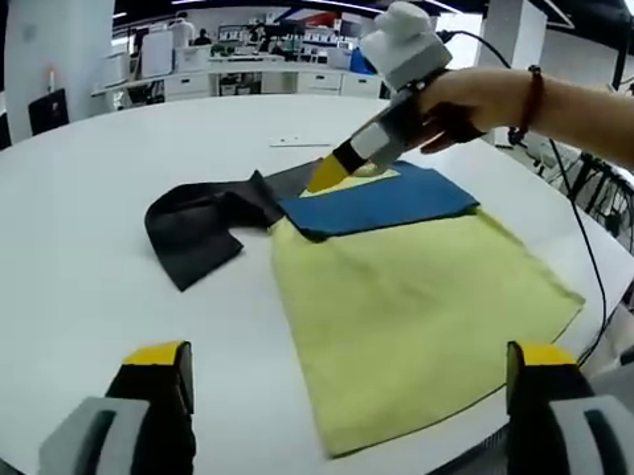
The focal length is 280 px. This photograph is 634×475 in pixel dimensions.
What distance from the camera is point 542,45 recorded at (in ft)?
8.662

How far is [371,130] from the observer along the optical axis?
0.710 ft

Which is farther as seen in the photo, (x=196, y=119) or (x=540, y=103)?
(x=196, y=119)

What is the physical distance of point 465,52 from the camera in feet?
13.143

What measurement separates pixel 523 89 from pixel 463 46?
5.907 meters

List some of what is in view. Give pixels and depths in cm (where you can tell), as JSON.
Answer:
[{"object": "black sleeve", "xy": [195, 228], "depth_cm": 30.8}, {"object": "blue panel", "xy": [367, 197], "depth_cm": 40.3}, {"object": "white table", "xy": [43, 275]}]

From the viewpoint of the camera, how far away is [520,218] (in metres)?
0.417

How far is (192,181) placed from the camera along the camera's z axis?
0.426 m

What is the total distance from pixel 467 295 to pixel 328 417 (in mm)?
198

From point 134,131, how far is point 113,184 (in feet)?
1.109

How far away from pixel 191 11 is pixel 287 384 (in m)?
7.219

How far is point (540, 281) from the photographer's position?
0.952 ft

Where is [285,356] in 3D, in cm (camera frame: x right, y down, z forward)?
(-2.8, 9.9, 21.7)

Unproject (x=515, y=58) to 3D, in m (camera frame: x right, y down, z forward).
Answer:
(2.974, -2.760, 2.810)

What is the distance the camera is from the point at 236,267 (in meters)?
0.292

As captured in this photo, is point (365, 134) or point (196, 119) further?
point (196, 119)

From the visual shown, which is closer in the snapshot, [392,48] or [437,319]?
[392,48]

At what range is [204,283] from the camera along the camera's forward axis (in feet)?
0.886
